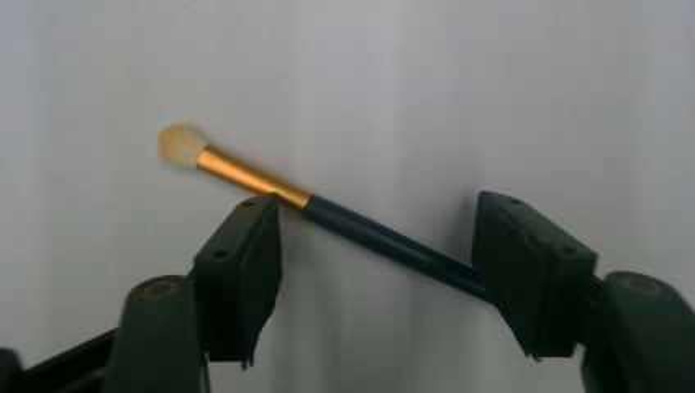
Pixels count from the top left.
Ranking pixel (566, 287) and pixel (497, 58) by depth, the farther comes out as pixel (497, 58).
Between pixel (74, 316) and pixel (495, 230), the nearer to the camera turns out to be pixel (495, 230).
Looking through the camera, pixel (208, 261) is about 6.1 cm away.
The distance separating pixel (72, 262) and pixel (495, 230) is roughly 12.3 cm.
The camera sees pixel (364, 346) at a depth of 10.8 cm.
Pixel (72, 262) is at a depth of 10.9 cm.
